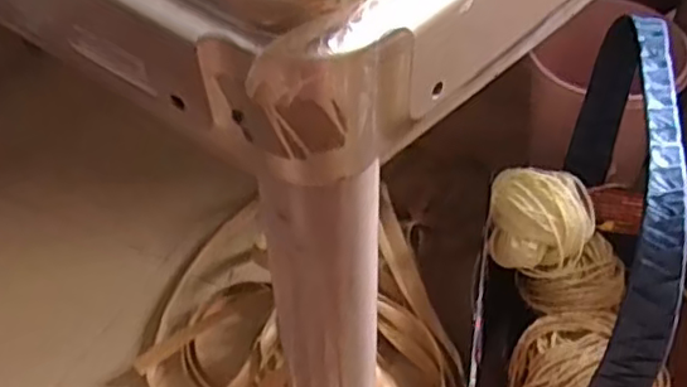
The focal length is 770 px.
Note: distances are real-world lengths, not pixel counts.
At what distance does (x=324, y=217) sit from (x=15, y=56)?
1.162 metres

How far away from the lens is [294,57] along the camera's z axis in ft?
1.098

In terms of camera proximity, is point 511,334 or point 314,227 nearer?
point 314,227

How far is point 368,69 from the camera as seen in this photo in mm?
355

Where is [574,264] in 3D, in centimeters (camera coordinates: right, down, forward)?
(31.7, 9.6, 102.1)

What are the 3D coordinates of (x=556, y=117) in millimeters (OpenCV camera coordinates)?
(347, -124, 1227)

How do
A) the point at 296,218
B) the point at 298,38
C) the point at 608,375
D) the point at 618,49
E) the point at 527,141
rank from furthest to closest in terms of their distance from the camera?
the point at 527,141 > the point at 618,49 > the point at 608,375 > the point at 296,218 > the point at 298,38

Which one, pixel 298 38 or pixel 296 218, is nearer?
pixel 298 38

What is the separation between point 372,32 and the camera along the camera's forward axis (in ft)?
1.143

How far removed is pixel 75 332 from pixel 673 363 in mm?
813

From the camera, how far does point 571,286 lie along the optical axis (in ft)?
3.333

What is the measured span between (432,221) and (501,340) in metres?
0.293

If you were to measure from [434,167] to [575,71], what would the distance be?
271 mm

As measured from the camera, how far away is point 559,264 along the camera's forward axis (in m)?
1.021

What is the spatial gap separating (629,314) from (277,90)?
0.427 m

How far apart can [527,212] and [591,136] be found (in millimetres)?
146

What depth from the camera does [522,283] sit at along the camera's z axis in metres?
1.077

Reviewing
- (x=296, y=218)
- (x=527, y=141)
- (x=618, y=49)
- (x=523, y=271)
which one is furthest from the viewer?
(x=527, y=141)

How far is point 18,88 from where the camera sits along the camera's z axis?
55.57 inches

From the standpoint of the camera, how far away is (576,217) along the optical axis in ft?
3.250

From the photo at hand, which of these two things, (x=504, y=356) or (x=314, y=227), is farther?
(x=504, y=356)

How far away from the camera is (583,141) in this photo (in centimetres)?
104.6

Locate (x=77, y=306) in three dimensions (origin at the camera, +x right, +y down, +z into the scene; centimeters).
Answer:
(-37.5, 16.5, 115.8)
